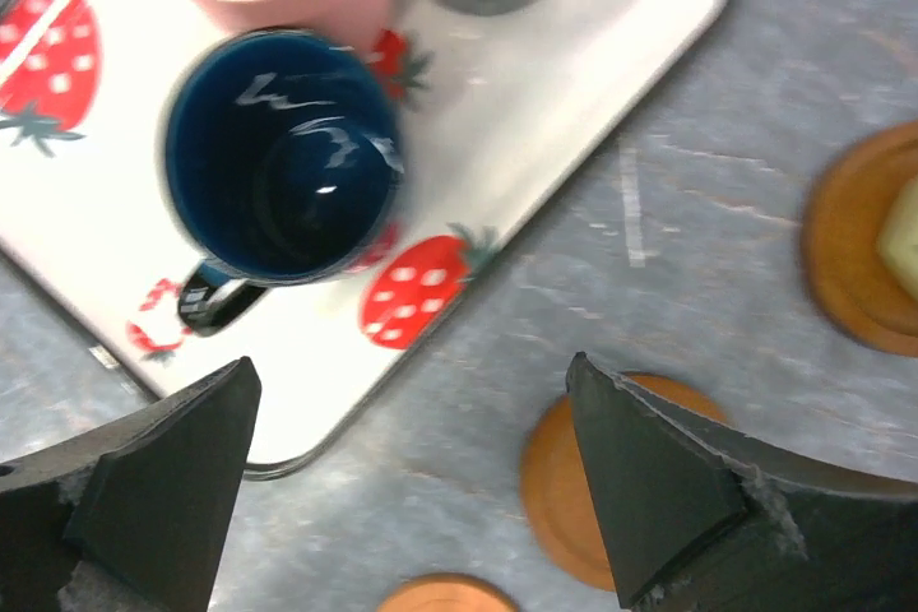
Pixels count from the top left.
Tell me if the coaster near (x=856, y=242) is further right than the fingers.
(1) No (2) Yes
(2) Yes
From the fingertips, how far forward (along the gripper axis) is the coaster near (x=856, y=242)?
(1) 0.183m (2) 0.100m
(2) 0.100m
